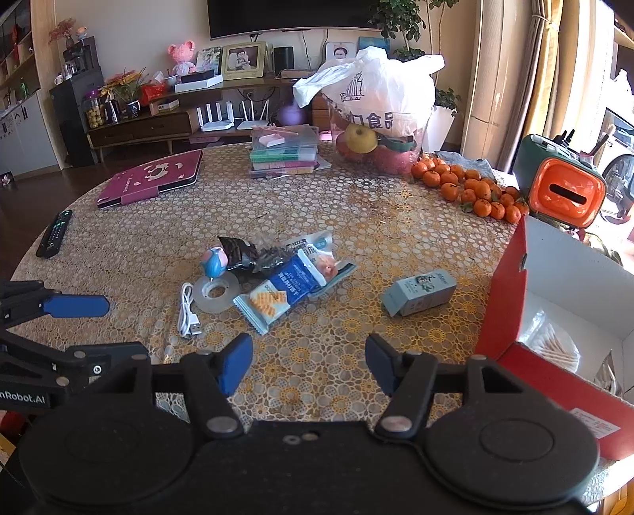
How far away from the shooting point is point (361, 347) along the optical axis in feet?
0.98

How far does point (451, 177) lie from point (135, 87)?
2.34m

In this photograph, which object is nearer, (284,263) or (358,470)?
(358,470)

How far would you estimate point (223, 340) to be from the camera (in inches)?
12.14

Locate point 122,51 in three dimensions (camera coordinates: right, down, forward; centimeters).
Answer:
(-155.4, -180.6, 153.4)

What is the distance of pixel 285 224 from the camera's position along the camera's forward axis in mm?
454

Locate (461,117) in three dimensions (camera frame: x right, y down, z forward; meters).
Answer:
(0.910, -0.925, 1.448)

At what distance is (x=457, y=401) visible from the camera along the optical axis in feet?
0.81

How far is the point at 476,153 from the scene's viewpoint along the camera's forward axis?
1.43m

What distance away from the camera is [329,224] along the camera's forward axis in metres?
0.45

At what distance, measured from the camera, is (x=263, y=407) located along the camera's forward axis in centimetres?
25.5

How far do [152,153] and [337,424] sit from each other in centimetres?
250.1

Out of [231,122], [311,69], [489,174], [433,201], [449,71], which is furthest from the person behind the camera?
[231,122]

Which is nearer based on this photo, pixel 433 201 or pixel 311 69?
pixel 433 201

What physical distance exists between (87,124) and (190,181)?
7.901 feet

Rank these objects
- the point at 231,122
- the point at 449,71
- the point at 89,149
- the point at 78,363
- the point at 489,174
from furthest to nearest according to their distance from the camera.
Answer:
the point at 89,149 → the point at 231,122 → the point at 449,71 → the point at 489,174 → the point at 78,363

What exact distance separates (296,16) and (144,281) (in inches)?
73.37

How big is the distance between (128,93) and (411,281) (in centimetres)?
245.8

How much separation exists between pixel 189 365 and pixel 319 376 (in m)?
0.21

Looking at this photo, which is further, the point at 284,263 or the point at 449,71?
the point at 449,71

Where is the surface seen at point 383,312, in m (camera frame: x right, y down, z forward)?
(0.083, 0.048, 0.330)

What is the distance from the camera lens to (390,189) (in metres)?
0.53

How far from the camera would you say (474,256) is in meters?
0.39
